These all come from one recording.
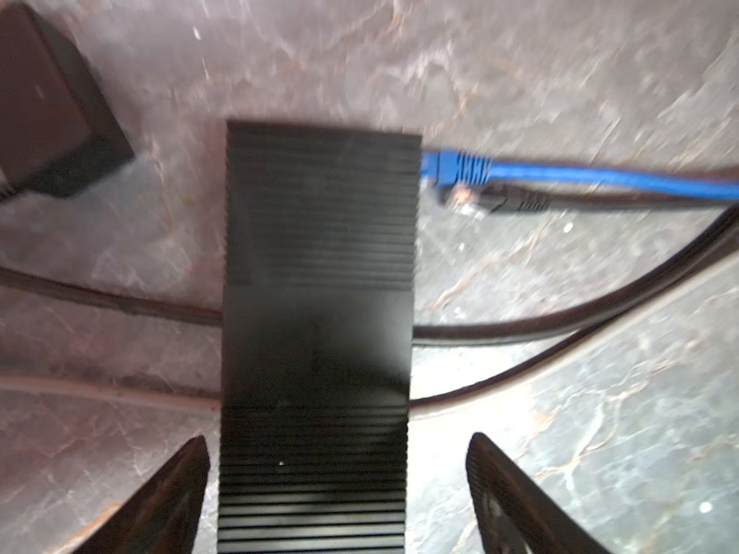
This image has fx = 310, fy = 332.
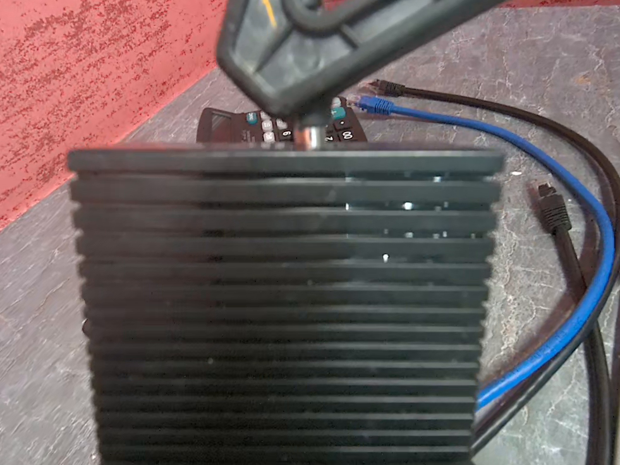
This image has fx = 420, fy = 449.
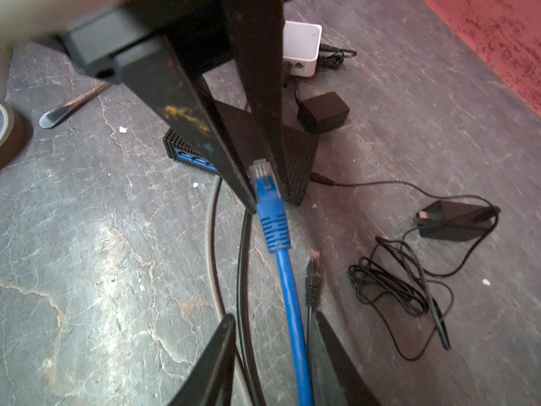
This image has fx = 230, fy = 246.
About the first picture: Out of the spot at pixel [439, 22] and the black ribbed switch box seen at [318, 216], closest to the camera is the black ribbed switch box seen at [318, 216].
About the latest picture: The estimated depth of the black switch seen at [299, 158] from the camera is 221 millimeters.
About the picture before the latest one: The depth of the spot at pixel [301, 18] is 62 millimeters.
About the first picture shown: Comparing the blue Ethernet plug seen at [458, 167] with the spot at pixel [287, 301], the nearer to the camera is the spot at pixel [287, 301].
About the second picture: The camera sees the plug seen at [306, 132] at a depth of 73 millimeters.
